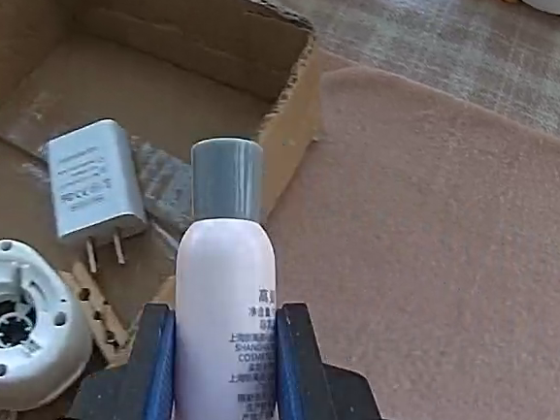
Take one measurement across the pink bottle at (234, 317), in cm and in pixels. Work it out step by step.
Actual size ~ 1.8 cm
Opposite edges: (176, 317), (274, 317)
Size in the image = 274 - 176 = 98 px
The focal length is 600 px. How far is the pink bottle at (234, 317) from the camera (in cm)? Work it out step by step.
Depth = focal length * actual size / size in the image = 600 * 1.8 / 98 = 11.0 cm
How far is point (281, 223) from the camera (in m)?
0.26
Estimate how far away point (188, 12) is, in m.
0.27
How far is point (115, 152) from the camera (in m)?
0.25
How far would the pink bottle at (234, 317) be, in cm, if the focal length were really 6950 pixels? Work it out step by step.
Depth = focal length * actual size / size in the image = 6950 * 1.8 / 98 = 127.7 cm
